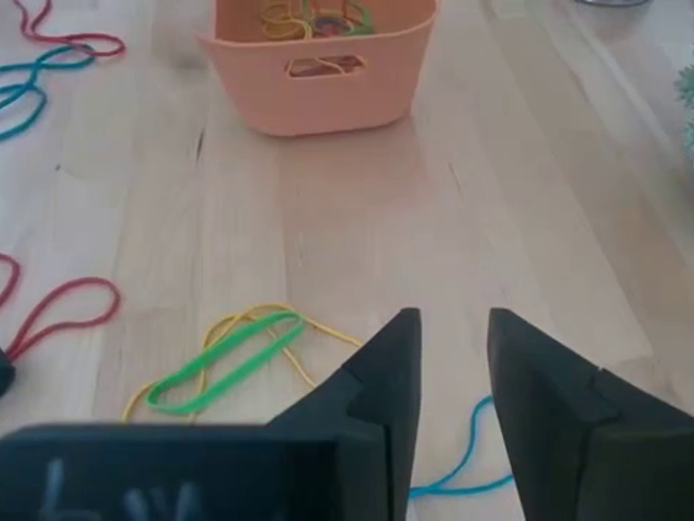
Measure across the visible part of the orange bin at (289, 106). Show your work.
Physical span: about 12.1 cm
Edge pixels: (214, 68), (420, 68)
Span in pixels = 420 - 214 = 206 px
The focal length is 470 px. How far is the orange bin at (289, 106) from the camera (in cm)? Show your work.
Depth = focal length * physical span / span in pixels = 470 * 12.1 / 206 = 27.6 cm
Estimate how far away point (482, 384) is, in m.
0.24
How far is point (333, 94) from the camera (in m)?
0.29
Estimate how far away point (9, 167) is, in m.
0.30
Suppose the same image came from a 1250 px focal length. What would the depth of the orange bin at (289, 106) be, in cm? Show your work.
Depth = focal length * physical span / span in pixels = 1250 * 12.1 / 206 = 73.4 cm
